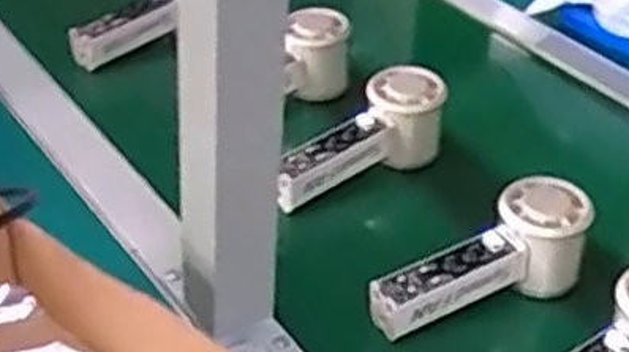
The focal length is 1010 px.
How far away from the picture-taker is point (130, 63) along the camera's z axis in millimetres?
851

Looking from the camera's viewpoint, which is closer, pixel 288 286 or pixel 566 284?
pixel 566 284

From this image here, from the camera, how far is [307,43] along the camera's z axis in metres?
0.777

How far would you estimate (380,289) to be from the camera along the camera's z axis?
0.583 m

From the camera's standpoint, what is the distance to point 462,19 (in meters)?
1.130

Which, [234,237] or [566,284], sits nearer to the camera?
[234,237]

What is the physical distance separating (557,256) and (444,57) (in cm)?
56.2

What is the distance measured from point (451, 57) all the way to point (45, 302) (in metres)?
0.688

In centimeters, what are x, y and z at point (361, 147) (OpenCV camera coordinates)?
(3.3, -2.0, 70.8)

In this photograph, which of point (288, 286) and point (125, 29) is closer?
point (288, 286)

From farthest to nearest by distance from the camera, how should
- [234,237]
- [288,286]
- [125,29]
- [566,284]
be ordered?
[125,29] > [288,286] > [566,284] > [234,237]

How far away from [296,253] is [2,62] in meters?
0.329

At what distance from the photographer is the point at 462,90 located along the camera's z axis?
118.1cm

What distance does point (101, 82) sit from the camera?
857 millimetres

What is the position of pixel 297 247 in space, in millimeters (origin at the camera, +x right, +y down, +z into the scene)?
(-12, 50, 718)

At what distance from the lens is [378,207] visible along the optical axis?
76.5 centimetres

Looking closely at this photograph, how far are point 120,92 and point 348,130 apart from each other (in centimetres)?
25.7

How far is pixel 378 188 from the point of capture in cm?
75.8

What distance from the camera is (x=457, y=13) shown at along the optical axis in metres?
1.124

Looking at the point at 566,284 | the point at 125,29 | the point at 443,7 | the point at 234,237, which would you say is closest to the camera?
the point at 234,237

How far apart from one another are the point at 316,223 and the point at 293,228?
2.2 cm

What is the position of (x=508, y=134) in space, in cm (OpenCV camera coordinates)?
(23.2, -4.9, 119.9)

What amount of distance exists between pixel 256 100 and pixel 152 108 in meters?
0.432
